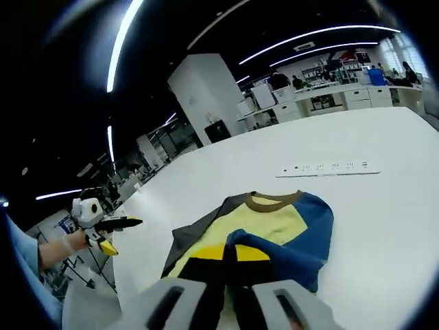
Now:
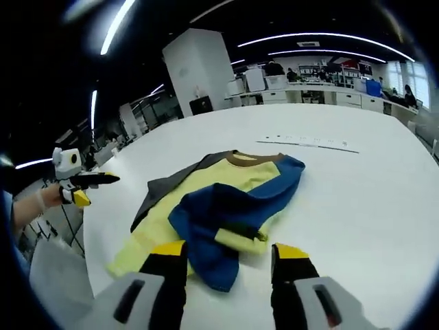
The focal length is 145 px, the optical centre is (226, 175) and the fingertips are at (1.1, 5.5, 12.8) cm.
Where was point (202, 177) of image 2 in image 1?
[225, 225]
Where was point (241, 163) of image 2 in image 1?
[261, 208]
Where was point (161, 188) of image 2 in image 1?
[186, 238]
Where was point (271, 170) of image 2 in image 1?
[292, 215]
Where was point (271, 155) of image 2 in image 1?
[291, 193]
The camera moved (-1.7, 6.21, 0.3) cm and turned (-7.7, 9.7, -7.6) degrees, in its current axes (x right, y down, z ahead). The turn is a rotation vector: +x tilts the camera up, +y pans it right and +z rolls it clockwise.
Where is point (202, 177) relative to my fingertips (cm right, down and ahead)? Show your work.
In image 1: (225, 225)
Lens distortion: too large to triangulate
Estimated depth: about 31.4 cm
Right of the camera = (x - centre x) * depth / focal length = (202 - 226) * 31.4 / 145 = -5.2 cm
Down from the camera = (y - centre y) * depth / focal length = (177 - 175) * 31.4 / 145 = 0.4 cm
Offset = (right, down, depth) - fingertips = (-5.2, 0.4, 31.4) - (1.1, 5.5, 12.8) = (-6.3, -5.1, 18.6) cm
Is that point where the fingertips would close? no
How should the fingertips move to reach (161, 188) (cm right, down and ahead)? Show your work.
In image 1: (186, 238)
Lens distortion: too large to triangulate
Estimated depth: about 31.1 cm
Right of the camera: about -15.0 cm
Down from the camera: about 3.1 cm
Offset = (right, down, depth) - fingertips = (-15.0, 3.1, 31.1) - (1.1, 5.5, 12.8) = (-16.1, -2.4, 18.3) cm
Is that point where the fingertips would close? no
